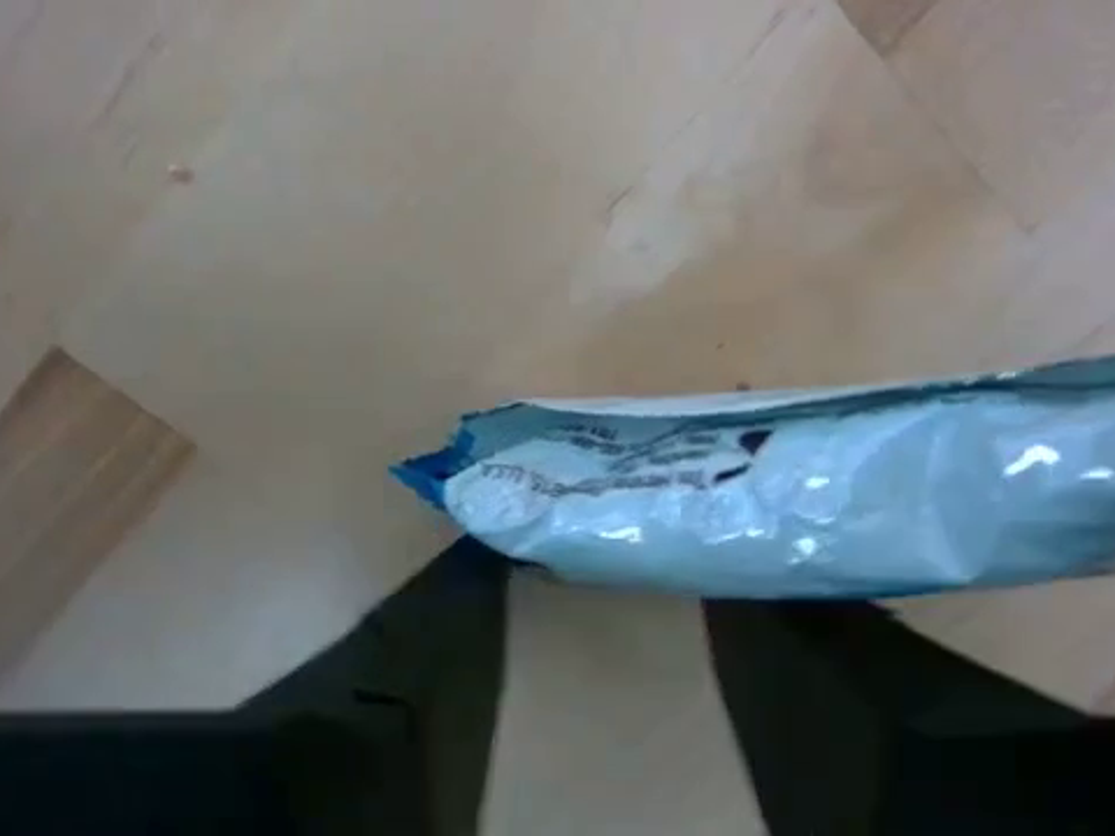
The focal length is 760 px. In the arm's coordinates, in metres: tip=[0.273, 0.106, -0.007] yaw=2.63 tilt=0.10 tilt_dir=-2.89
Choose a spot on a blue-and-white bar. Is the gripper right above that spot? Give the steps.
Blue-and-white bar: at (837, 486)
Spot straight below the gripper: (605, 548)
Gap right in the picture: about 0.014 m
Gap up in the picture: about 0.024 m
Picture right, in the arm's axes = (cos(yaw), sin(yaw)) = (cos(2.63), sin(2.63)) = (-0.872, 0.490)
Picture up, in the arm's axes = (-sin(yaw), cos(yaw)) = (-0.490, -0.872)
Move = gap right * picture right + gap up * picture up = 0.014 * (-0.872, 0.490) + 0.024 * (-0.490, -0.872) = (-0.024, -0.014) m
Target = tip + move = (0.273, 0.106) + (-0.024, -0.014) = (0.249, 0.092) m
Distance to move = sqrt((-0.024)^2 + (-0.014)^2) = 0.028 m
Lined up (within 0.02 m)? 0.028 >= 0.02, so no
